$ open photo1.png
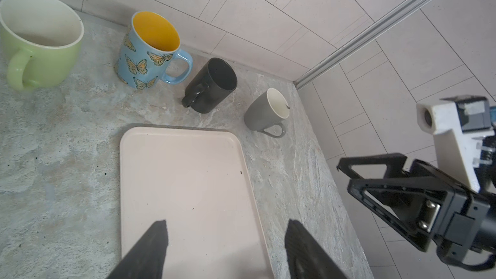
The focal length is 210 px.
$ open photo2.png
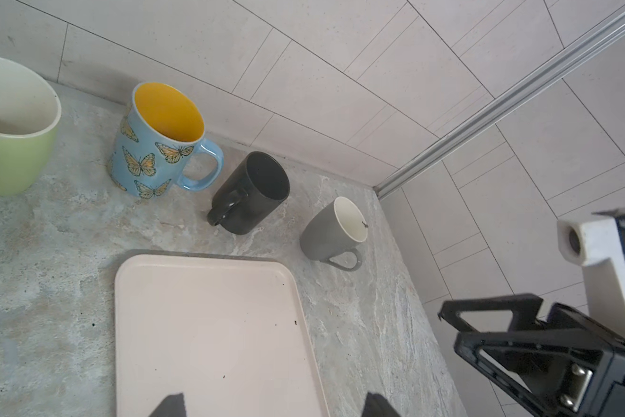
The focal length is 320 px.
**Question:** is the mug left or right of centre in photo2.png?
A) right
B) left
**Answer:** B)

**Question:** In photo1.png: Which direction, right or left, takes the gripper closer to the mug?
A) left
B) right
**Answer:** A)

